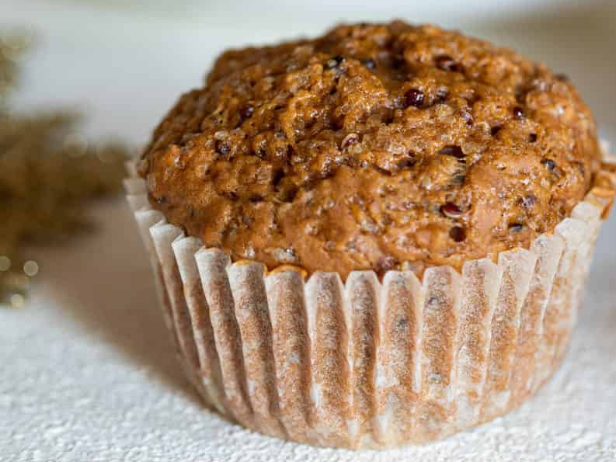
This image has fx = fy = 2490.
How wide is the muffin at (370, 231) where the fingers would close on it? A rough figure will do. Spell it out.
Three inches
